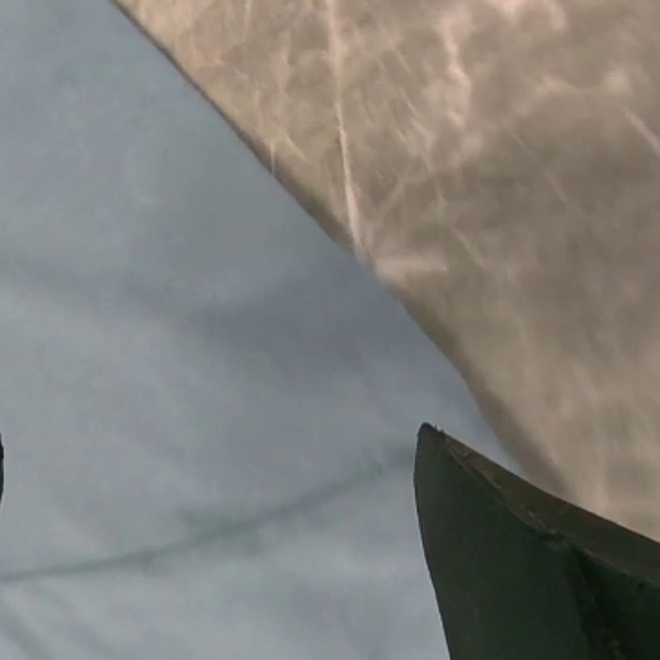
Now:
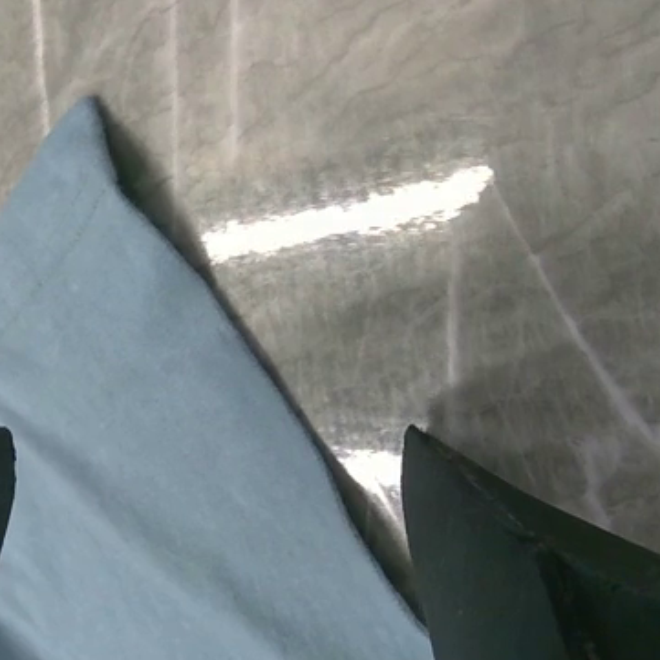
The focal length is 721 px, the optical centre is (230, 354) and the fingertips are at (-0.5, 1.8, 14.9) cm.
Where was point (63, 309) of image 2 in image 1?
out of view
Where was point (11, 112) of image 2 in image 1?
out of view
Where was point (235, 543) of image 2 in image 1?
[148, 249]
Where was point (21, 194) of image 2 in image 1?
out of view
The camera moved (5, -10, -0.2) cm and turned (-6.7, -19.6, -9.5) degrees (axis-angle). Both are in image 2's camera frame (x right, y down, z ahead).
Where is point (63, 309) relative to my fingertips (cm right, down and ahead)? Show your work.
Match in image 1: out of view, so can't triangulate
Estimated depth: about 20.5 cm
Right of the camera = (x - centre x) * depth / focal length = (63 - 230) * 20.5 / 721 = -4.7 cm
Down from the camera = (y - centre y) * depth / focal length = (309 - 354) * 20.5 / 721 = -1.3 cm
Offset = (right, down, depth) - fingertips = (-4.7, -1.3, 20.5) - (-0.5, 1.8, 14.9) = (-4.2, -3.1, 5.6) cm
Between the fingers? no
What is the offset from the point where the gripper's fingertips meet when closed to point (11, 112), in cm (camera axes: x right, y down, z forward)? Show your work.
Match in image 1: out of view, so can't triangulate
Estimated depth: about 19.6 cm
Right of the camera = (x - centre x) * depth / focal length = (11 - 230) * 19.6 / 721 = -6.0 cm
Down from the camera = (y - centre y) * depth / focal length = (112 - 354) * 19.6 / 721 = -6.6 cm
Offset = (right, down, depth) - fingertips = (-6.0, -6.6, 19.6) - (-0.5, 1.8, 14.9) = (-5.5, -8.4, 4.7) cm
Between the fingers? no
